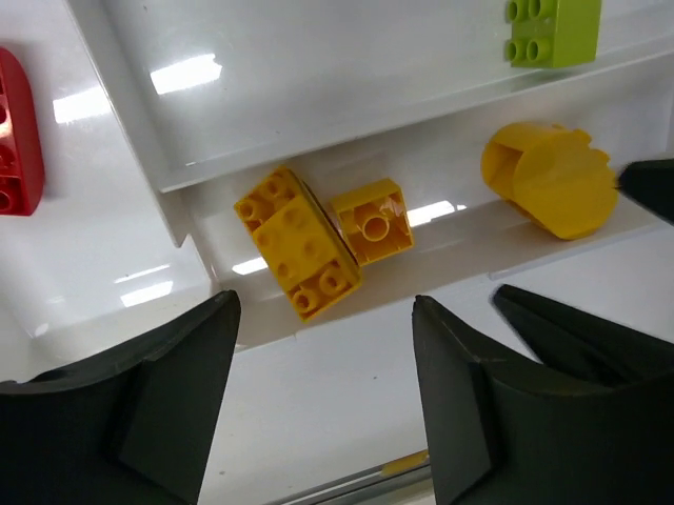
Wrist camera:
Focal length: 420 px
[request] Relative to my gripper, is the small red plastic brick at [22, 165] on the left or the right?
[reply] Left.
[request] Give me the fingertip distance to the lime green brick at [555, 32].
[reply] About 14.1 cm.
